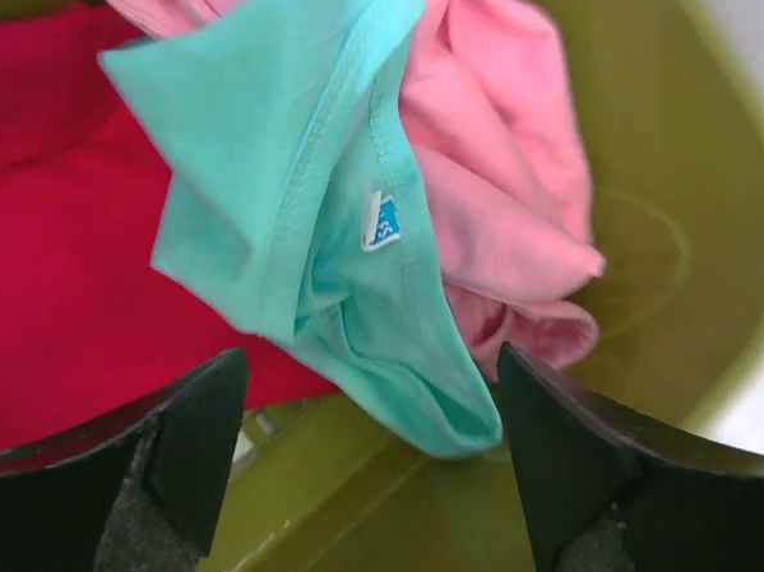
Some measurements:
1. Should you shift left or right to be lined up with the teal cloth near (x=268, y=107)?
left
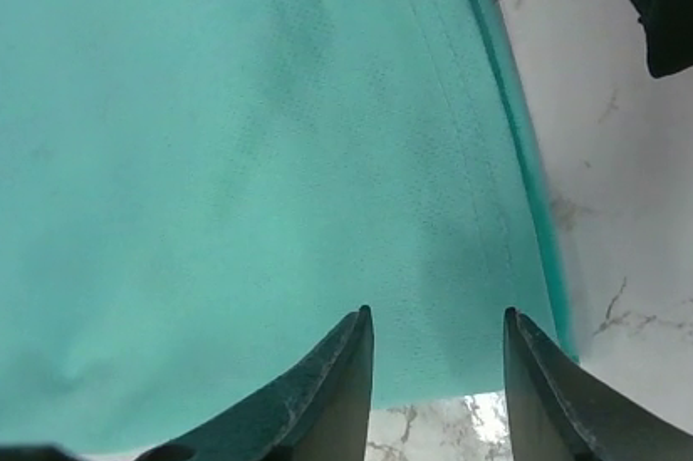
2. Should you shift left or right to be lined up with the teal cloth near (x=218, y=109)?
left
